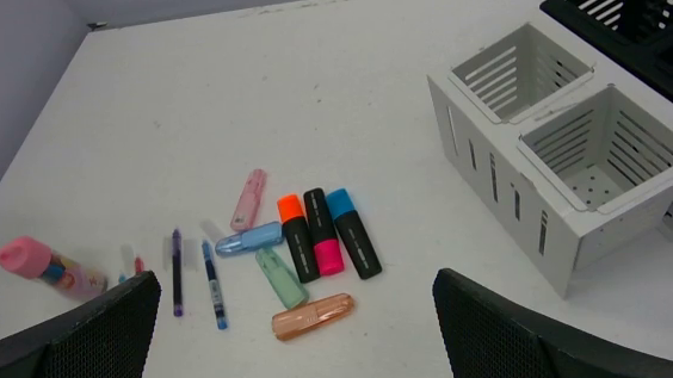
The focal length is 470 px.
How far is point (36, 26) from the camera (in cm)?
89.4
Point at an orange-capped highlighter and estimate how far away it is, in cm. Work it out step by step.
Location: (303, 318)
Edge pixels: (273, 330), (354, 301)
Apparent span = sqrt((354 - 273)^2 + (330 - 301)^2) = 86 px
Physical span: about 8.6 cm
Depth = focal length * physical span / apparent span = 470 * 8.6 / 86 = 47.0 cm
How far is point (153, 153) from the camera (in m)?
0.686
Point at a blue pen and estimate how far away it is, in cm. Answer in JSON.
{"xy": [215, 291], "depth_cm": 52.5}
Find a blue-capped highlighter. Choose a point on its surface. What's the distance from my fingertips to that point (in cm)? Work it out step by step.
Where the fingertips would meet: pixel (296, 268), depth: about 14.9 cm
Blue-capped highlighter: pixel (265, 235), depth: about 52.7 cm
Ahead = object depth - fingertip depth = 52.7 - 14.9 = 37.8 cm
Right of the fingertips: about -3.8 cm
Down from the fingertips: about 0.8 cm
Straight-line distance = sqrt(ahead^2 + right^2 + down^2) = sqrt(37.8^2 + (-3.8)^2 + 0.8^2) = 38.0 cm
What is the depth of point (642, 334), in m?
0.365
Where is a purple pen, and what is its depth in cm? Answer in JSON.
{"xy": [176, 234], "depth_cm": 59.0}
